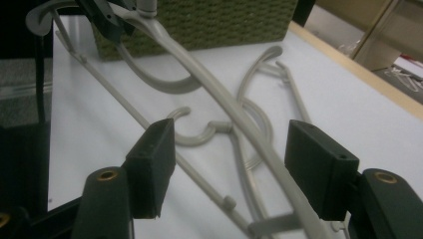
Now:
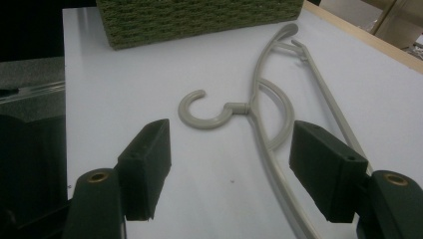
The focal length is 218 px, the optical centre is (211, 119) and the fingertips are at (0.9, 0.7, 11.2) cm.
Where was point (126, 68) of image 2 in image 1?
[114, 80]
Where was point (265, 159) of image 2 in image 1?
[243, 178]
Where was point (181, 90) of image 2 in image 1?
[167, 106]
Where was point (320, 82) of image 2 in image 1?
[299, 104]
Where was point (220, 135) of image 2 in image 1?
[203, 153]
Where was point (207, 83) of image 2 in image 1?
[192, 100]
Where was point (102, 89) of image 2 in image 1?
[89, 101]
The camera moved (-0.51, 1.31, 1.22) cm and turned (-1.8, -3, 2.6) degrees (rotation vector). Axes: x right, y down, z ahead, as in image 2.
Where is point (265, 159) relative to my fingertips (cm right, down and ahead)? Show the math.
Same point in image 1: (243, 178)
Lens distortion: small
Without the rotation = (243, 178) rotated by (1.8, 3, -2.6) degrees = (257, 169)
Parallax in y = 169 - 159 = 10 px
Pixels from centre = 169 - 119 = 50 px
Depth = (focal length · move down - pixels from centre · move ahead) / parallax = (218 · 1.31 - 50 · 1.22) / 10 = (285.58 - 61) / 10 = 224.58 / 10 = 22.5 cm
Right of the camera = (x - centre x) · depth / focal length = (265 - 211) · 22.5 / 218 = 5.6 cm
Down from the camera = (y - centre y) · depth / focal length = (159 - 119) · 22.5 / 218 = 4.1 cm
Offset = (right, down, depth) - fingertips = (5.6, 4.1, 22.5) - (0.9, 0.7, 11.2) = (4.7, 3.4, 11.3) cm
Between the fingers? no
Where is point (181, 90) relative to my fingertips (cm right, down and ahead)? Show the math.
Same point in image 1: (167, 106)
Lens distortion: small
Without the rotation = (167, 106) rotated by (1.8, 3, -2.6) degrees = (178, 101)
Parallax in y = 101 - 90 = 11 px
Pixels from centre = 101 - 119 = -18 px
Depth = (focal length · move down - pixels from centre · move ahead) / parallax = (218 · 1.31 - (-18) · 1.22) / 11 = (285.58 - (-21.96)) / 11 = 307.54 / 11 = 28.0 cm
Right of the camera = (x - centre x) · depth / focal length = (181 - 211) · 28.0 / 218 = -3.9 cm
Down from the camera = (y - centre y) · depth / focal length = (90 - 119) · 28.0 / 218 = -3.7 cm
Offset = (right, down, depth) - fingertips = (-3.9, -3.7, 28.0) - (0.9, 0.7, 11.2) = (-4.8, -4.4, 16.8) cm
Between the fingers? no
